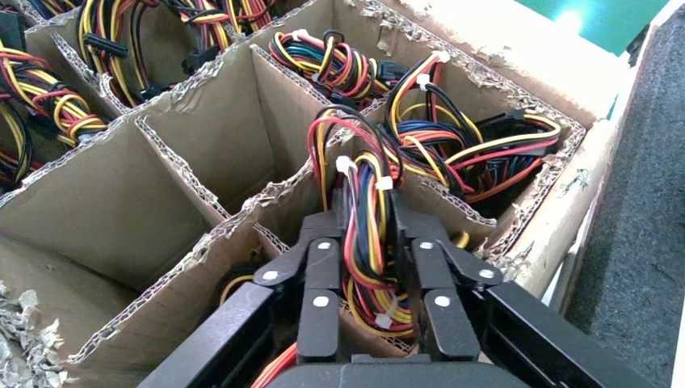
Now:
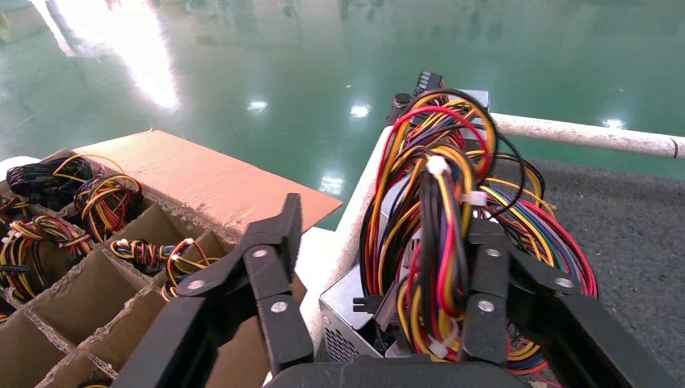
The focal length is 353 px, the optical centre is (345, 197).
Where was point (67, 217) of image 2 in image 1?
out of view
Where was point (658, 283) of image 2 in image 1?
out of view
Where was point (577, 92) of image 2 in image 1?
out of view
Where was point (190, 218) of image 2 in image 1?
[400, 26]
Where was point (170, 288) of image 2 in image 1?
[390, 141]
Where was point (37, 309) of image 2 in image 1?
[152, 123]
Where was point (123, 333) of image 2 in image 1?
[302, 199]
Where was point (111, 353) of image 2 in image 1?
[281, 229]
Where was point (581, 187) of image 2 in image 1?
out of view
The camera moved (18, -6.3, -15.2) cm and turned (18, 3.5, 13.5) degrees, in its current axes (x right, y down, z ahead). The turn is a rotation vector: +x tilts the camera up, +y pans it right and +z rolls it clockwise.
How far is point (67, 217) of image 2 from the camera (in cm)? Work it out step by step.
Same point in image 1: out of view, so can't triangulate
Depth by eye: about 41.8 cm
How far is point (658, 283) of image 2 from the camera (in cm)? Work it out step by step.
Same point in image 1: out of view, so can't triangulate
Depth by eye: about 35.4 cm
